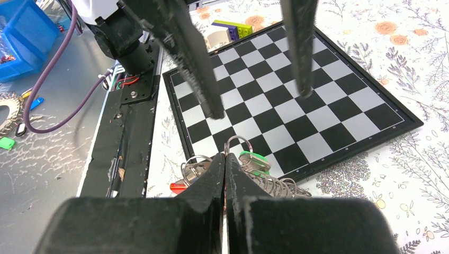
end effector tip to the chessboard @ x=307, y=132 distance (millimetres): 217
